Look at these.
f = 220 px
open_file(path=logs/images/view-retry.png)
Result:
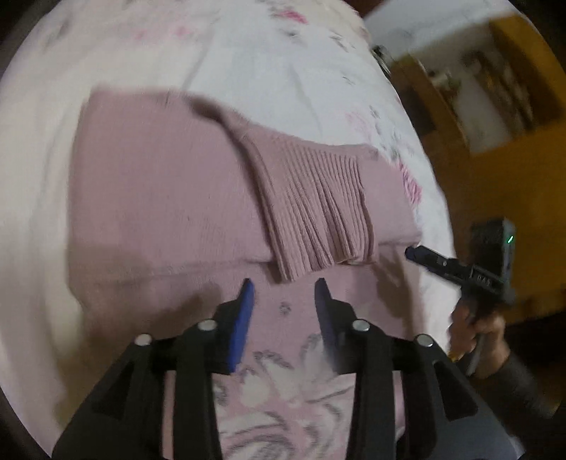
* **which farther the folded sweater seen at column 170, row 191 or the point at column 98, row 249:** folded sweater seen at column 170, row 191
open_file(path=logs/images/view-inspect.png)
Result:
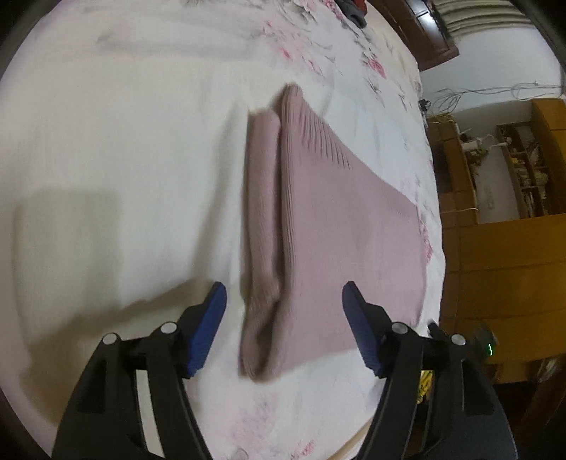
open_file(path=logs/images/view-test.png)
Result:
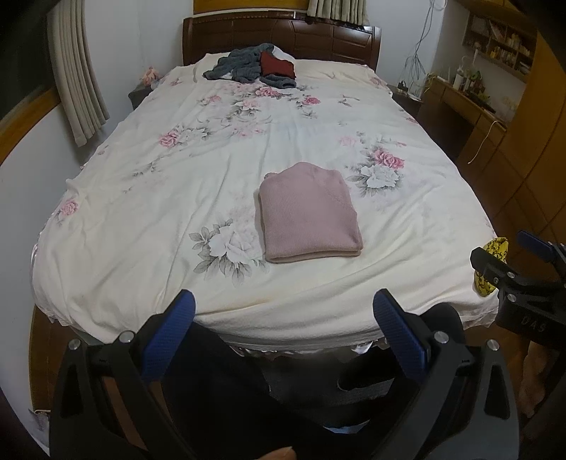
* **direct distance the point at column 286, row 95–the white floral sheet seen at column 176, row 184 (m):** 0.81
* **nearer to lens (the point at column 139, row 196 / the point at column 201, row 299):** point at column 201, row 299
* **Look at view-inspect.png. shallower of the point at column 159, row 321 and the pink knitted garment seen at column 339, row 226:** point at column 159, row 321
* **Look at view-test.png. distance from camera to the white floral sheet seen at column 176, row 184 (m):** 0.57
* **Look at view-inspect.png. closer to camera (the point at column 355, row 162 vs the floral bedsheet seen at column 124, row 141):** floral bedsheet seen at column 124, row 141
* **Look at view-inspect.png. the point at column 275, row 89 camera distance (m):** 0.19
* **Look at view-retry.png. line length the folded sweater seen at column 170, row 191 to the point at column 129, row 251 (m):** 0.05
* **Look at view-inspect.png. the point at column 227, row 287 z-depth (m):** 0.13
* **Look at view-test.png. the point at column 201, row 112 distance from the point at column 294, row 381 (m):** 1.22
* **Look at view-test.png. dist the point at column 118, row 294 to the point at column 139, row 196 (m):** 0.30
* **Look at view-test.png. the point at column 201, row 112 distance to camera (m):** 0.86
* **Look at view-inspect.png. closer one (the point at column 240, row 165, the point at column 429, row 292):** point at column 240, row 165
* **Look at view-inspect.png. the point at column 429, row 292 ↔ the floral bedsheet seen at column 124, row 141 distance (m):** 0.76
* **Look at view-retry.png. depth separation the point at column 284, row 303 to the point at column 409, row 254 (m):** 0.05
